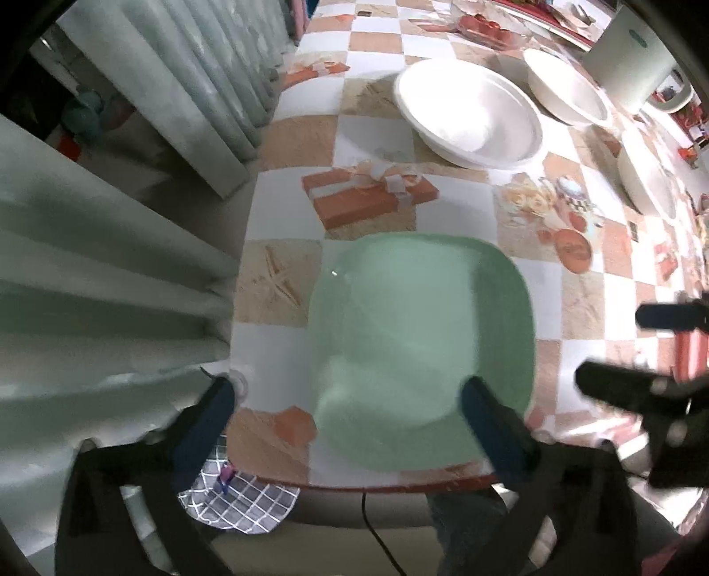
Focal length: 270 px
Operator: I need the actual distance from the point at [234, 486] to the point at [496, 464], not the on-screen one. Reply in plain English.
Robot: The direct distance between the point at [234, 486] and the point at [496, 464] works out to 62.8 cm.
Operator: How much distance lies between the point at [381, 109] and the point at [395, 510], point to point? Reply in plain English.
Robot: distance from the point at [381, 109] to the point at [395, 510] is roughly 91.1 cm
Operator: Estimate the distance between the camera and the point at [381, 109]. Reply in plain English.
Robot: Seen from the camera, the point at [381, 109] lies at a depth of 19.7 cm.
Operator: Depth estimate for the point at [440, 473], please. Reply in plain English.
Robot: Along the camera's viewing axis, the point at [440, 473] is 16.1 cm out.
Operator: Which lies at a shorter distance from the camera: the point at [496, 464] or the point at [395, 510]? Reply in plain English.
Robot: Measured from the camera, the closer of the point at [496, 464] and the point at [395, 510] is the point at [496, 464].
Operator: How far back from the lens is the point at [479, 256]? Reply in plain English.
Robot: Judging by eye, the point at [479, 256] is 15.6 cm from the camera.
